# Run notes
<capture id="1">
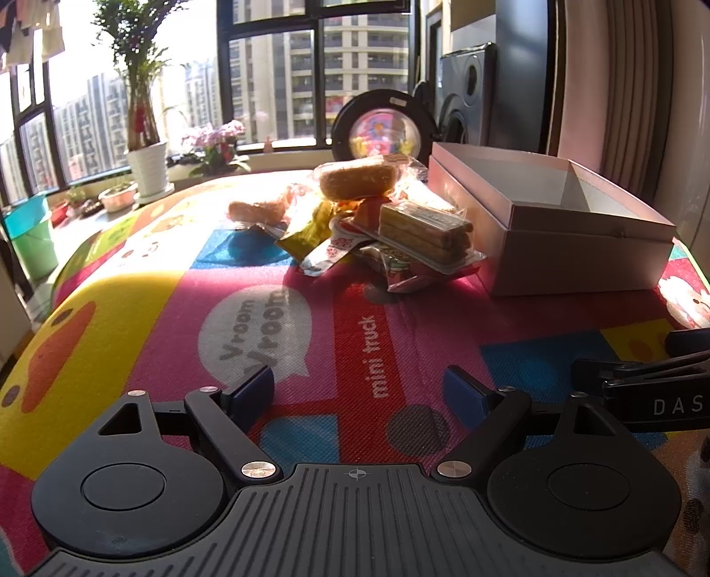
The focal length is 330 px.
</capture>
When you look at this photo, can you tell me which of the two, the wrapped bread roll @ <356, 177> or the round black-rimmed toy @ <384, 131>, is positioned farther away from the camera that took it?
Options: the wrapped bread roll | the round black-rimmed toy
the round black-rimmed toy
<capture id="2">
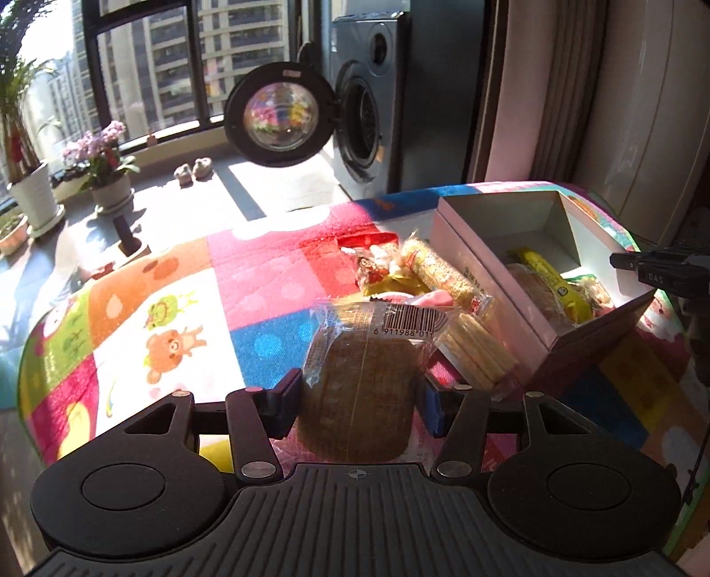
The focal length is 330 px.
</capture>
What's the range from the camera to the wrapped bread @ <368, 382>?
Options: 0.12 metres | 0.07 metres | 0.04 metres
0.12 metres
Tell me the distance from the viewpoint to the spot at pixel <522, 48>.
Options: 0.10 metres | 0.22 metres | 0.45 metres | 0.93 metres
0.45 metres
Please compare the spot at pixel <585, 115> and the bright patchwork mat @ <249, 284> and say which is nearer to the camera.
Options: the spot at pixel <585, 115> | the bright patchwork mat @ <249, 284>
the bright patchwork mat @ <249, 284>
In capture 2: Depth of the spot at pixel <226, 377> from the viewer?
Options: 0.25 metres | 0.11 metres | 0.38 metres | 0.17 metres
0.25 metres
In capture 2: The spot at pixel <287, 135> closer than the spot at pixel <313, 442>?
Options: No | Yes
No
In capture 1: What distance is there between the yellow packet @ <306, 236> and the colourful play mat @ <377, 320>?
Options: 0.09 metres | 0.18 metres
0.09 metres
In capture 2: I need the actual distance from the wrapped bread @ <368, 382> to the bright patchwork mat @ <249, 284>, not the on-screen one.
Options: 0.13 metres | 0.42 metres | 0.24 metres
0.24 metres
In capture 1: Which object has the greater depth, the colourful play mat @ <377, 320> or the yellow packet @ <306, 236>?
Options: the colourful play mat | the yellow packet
the yellow packet
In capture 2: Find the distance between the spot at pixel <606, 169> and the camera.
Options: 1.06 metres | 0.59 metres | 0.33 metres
0.59 metres
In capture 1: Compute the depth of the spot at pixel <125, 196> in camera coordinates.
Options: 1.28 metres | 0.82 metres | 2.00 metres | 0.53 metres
2.00 metres
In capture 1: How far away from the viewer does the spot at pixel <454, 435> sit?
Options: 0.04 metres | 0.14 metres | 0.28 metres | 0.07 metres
0.14 metres
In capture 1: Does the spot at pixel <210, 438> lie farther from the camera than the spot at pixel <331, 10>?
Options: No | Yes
No
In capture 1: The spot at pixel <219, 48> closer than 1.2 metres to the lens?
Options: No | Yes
No
